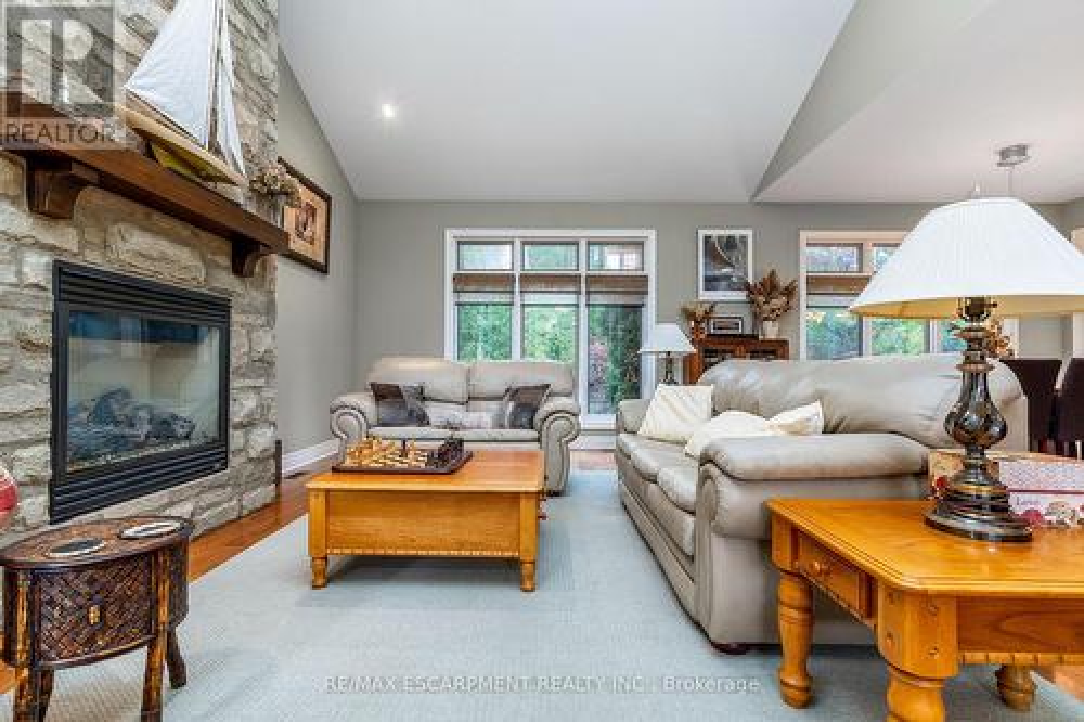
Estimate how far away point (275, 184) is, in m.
3.30
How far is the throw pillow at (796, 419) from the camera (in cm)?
203.3
